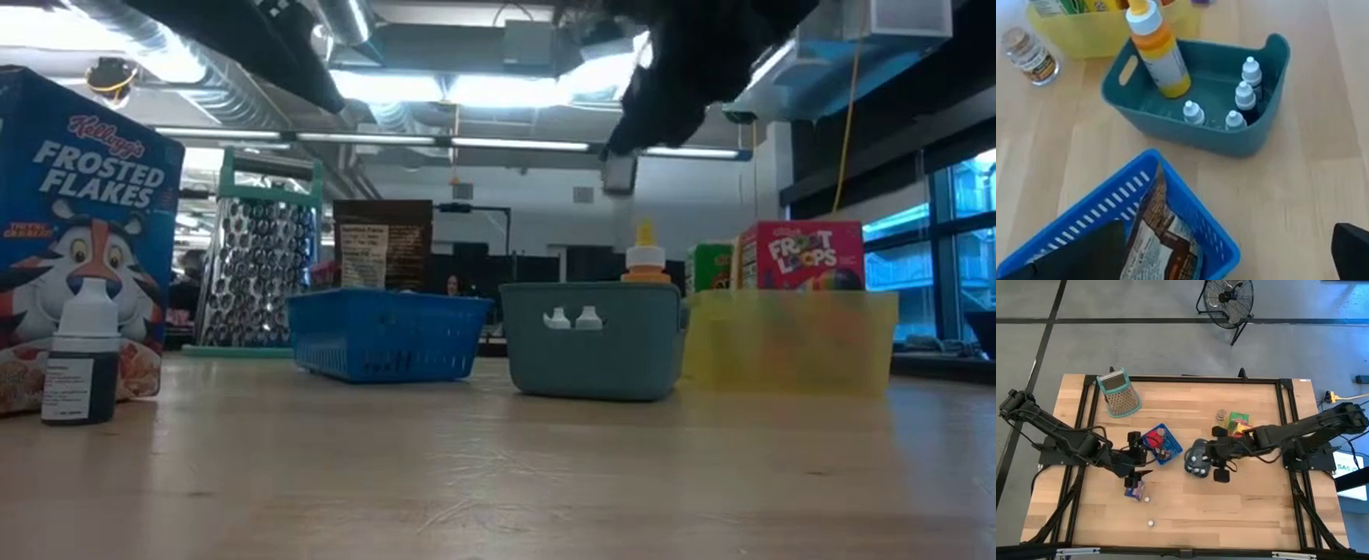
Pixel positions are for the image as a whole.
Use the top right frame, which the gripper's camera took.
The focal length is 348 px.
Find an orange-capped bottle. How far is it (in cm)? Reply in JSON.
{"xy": [1154, 45], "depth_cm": 30.1}
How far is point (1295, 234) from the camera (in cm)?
27.5
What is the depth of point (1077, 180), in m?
0.349
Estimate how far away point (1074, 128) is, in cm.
38.0
